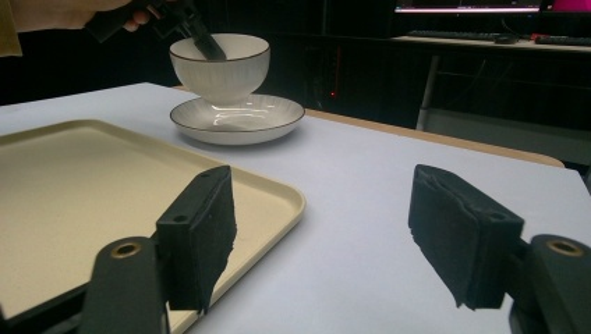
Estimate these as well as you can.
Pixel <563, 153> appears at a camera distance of 1.36 metres.
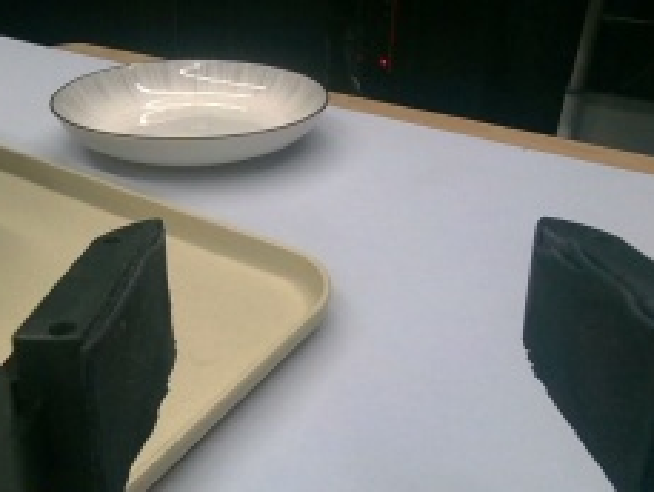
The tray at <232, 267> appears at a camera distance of 0.27 metres.
